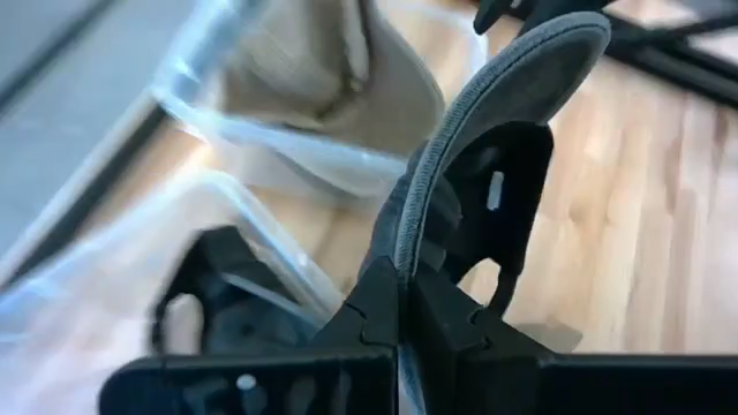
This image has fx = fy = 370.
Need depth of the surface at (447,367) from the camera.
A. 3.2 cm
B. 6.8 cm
B.

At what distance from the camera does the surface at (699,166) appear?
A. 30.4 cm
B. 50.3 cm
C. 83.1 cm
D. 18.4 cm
B.

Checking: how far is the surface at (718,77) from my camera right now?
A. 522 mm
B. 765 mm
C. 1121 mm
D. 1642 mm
A.

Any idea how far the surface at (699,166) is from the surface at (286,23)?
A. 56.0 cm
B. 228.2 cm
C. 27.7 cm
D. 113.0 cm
A.

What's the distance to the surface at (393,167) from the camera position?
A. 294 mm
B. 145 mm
A.

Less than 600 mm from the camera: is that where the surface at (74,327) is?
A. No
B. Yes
B.

